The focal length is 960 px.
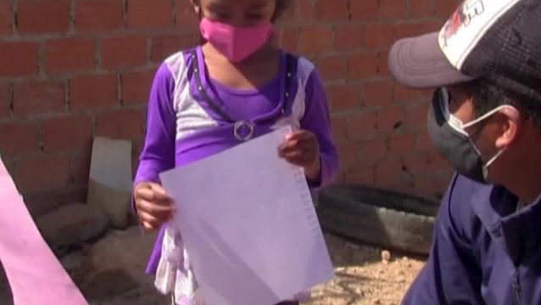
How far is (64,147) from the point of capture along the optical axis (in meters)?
4.46

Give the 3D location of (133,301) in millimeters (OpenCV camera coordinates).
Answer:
(-592, 641, 4161)

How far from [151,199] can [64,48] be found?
6.99 feet

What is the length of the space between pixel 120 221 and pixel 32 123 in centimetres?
64

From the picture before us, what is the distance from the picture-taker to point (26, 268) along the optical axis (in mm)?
1509

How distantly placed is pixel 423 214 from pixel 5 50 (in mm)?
2646

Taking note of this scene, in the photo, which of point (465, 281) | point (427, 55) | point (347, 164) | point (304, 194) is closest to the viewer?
point (427, 55)

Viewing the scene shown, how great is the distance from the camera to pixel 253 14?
255 cm

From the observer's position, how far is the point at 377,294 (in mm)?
4520

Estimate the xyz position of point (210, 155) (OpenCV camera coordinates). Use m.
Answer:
(-0.16, 0.01, 2.58)

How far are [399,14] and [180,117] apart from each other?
3468 millimetres

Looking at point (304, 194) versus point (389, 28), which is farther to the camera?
point (389, 28)

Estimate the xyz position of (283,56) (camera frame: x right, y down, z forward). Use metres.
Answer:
(0.04, -0.27, 2.70)

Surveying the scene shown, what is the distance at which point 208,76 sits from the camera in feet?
8.66

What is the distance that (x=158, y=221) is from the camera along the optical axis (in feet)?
7.90

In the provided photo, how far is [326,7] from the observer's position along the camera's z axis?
542 cm

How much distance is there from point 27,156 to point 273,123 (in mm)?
2048

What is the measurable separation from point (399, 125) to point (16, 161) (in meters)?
2.62

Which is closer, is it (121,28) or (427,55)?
(427,55)

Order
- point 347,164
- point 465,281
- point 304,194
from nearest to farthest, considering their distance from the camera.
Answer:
1. point 465,281
2. point 304,194
3. point 347,164

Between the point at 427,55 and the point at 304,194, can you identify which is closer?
the point at 427,55

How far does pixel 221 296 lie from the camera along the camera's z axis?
2.46 meters

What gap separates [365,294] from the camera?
4.50 metres
